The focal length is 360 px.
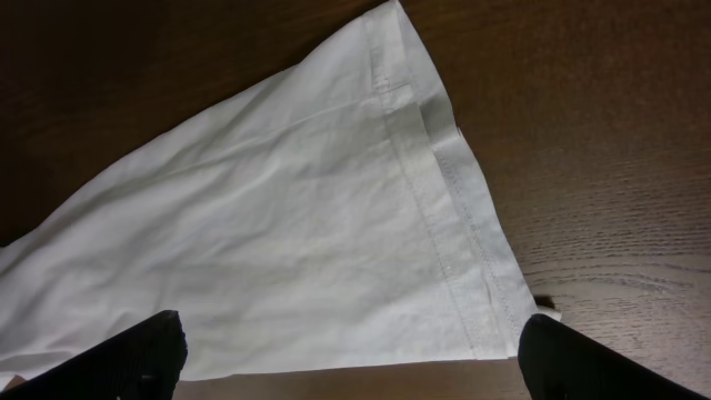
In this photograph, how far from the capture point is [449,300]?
0.237 metres

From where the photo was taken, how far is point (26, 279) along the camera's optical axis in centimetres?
28.1

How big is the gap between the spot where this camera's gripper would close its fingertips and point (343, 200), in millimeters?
145

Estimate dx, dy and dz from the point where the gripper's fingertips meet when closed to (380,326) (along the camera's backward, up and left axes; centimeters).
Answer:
(-15.5, -5.4, -2.0)

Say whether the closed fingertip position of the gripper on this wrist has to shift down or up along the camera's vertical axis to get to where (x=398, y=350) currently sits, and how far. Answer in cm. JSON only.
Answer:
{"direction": "down", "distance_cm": 7.2}

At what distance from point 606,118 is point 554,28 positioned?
2.25 inches

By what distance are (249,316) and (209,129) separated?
138mm

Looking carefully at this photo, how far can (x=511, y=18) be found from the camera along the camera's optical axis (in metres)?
0.197

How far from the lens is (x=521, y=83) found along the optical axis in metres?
0.203

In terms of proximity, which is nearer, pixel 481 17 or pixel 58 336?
pixel 481 17

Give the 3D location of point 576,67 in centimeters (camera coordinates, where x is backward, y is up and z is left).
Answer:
(-19.6, 7.2, -12.3)

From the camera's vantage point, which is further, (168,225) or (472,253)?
(168,225)

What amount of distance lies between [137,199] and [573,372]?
281 mm

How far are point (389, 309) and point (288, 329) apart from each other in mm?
77

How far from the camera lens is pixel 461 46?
0.204 metres

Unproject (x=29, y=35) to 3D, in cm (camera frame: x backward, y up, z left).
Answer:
(-25.5, 11.7, 23.0)

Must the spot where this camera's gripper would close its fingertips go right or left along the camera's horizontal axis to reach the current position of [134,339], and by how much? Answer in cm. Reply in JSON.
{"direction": "left", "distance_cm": 4.5}

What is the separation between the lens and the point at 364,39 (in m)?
0.213

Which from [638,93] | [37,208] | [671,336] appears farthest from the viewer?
[37,208]

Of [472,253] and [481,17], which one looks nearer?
[481,17]

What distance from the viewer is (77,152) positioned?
0.270 meters

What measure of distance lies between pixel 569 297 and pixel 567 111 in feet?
0.375

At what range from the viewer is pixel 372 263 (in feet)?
0.790

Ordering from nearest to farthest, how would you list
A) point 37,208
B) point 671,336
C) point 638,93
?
1. point 638,93
2. point 671,336
3. point 37,208

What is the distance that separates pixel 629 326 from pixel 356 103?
0.218 meters

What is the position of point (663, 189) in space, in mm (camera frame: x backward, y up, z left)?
(-201, 5, -176)

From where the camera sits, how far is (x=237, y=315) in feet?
0.882
